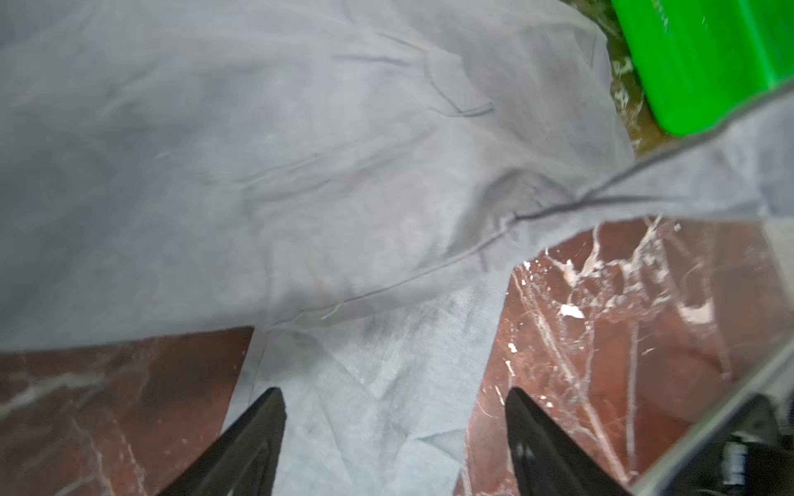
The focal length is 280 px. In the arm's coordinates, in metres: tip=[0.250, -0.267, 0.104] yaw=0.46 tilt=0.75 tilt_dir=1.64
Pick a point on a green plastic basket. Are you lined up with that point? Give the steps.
Green plastic basket: pixel (712, 50)
Where the gripper would land, going straight down: (344, 362)
Offset right in the picture: about 0.339 m
Offset up in the picture: about 0.262 m
Picture right, in the arm's axes = (cos(yaw), sin(yaw)) = (cos(0.46), sin(0.46)) = (0.896, 0.444)
Picture up, in the arm's axes = (-sin(yaw), cos(yaw)) = (-0.444, 0.896)
Move = offset right * picture right + offset up * picture up = 0.339 * (0.896, 0.444) + 0.262 * (-0.444, 0.896) = (0.187, 0.385) m
Target = tip + move = (0.250, -0.267) + (0.187, 0.385) = (0.437, 0.118) m
Distance to move = sqrt(0.187^2 + 0.385^2) = 0.428 m
Lined up (within 0.02 m)? 0.428 >= 0.02, so no
